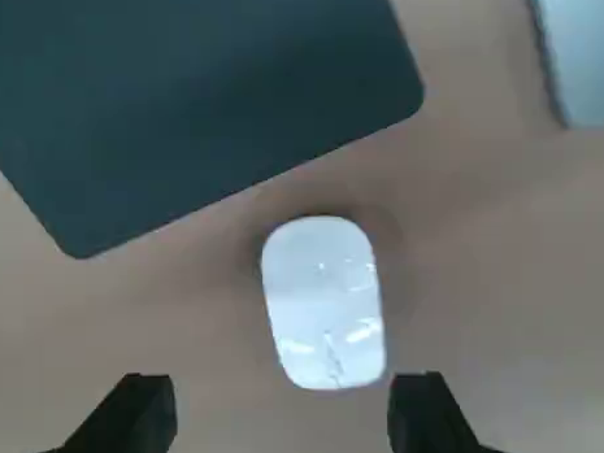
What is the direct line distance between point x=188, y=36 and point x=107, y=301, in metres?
Just about 0.158 m.
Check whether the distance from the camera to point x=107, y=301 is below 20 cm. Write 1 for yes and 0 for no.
0
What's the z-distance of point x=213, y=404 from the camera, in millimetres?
I'd estimate 322 mm.
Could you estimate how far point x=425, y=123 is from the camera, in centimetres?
I'd say 23.5 cm.
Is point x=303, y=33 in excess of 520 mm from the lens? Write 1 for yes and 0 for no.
0
